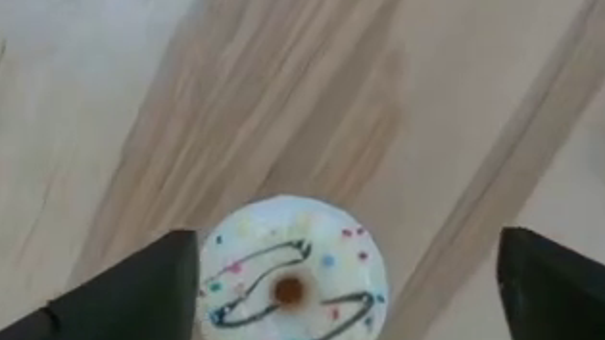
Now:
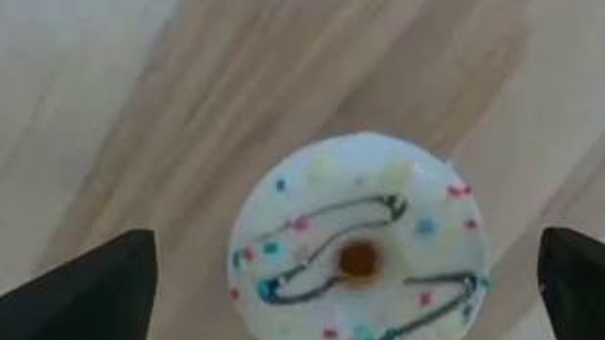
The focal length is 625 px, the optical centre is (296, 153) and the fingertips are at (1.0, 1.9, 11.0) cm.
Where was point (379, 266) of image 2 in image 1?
[304, 293]
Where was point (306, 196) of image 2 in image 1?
[237, 247]
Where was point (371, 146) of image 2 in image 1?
[283, 206]
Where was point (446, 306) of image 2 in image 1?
[352, 319]
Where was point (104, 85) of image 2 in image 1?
[91, 177]
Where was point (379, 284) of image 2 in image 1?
[305, 307]
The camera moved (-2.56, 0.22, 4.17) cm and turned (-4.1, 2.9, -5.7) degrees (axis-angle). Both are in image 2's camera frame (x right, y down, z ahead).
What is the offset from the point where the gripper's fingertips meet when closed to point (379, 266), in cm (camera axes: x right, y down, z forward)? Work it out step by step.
In image 1: (304, 293)
Lens distortion: small
With the camera's turn undone = (304, 293) rotated by (4.1, -2.9, 5.7) degrees = (261, 245)
Shift in x = 261 - 379 = -118 px
Pixels from centre = 261 - 296 = -35 px
Depth = (focal length × move right - pixels from centre × move ahead) / shift = (625 × (-2.56) - (-35) × 4.17) / (-118) = (-1600 - (-145.95)) / (-118) = -1454.05 / (-118) = 12.3 cm
Right of the camera = (x - centre x) × depth / focal length = (379 - 296) × 12.3 / 625 = 1.6 cm
Down from the camera = (y - centre y) × depth / focal length = (266 - 153) × 12.3 / 625 = 2.2 cm
Offset = (right, down, depth) - fingertips = (1.6, 2.2, 12.3) - (1.0, 1.9, 11.0) = (0.6, 0.3, 1.3) cm
Is that point where the fingertips would close? maybe
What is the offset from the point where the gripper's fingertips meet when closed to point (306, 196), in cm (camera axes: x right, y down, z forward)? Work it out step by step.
In image 1: (237, 247)
Lens distortion: small
With the camera's turn undone = (237, 247) rotated by (4.1, -2.9, 5.7) degrees = (199, 194)
Shift in x = 199 - 306 = -107 px
Pixels from centre = 199 - 296 = -97 px
Depth = (focal length × move right - pixels from centre × move ahead) / shift = (625 × (-2.56) - (-97) × 4.17) / (-107) = (-1600 - (-404.49)) / (-107) = -1195.51 / (-107) = 11.2 cm
Right of the camera = (x - centre x) × depth / focal length = (306 - 296) × 11.2 / 625 = 0.2 cm
Down from the camera = (y - centre y) × depth / focal length = (196 - 153) × 11.2 / 625 = 0.8 cm
Offset = (right, down, depth) - fingertips = (0.2, 0.8, 11.2) - (1.0, 1.9, 11.0) = (-0.8, -1.1, 0.2) cm
Is that point where the fingertips would close? maybe
